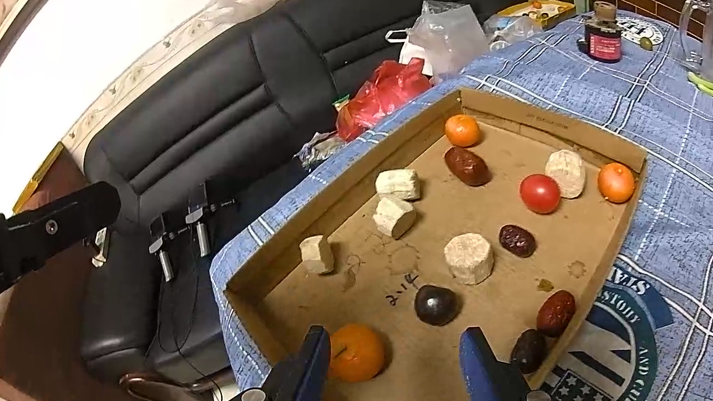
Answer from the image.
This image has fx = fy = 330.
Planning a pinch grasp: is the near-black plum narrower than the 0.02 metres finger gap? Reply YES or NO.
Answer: NO
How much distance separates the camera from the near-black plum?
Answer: 0.201 metres
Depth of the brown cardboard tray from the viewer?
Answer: 0.273 metres
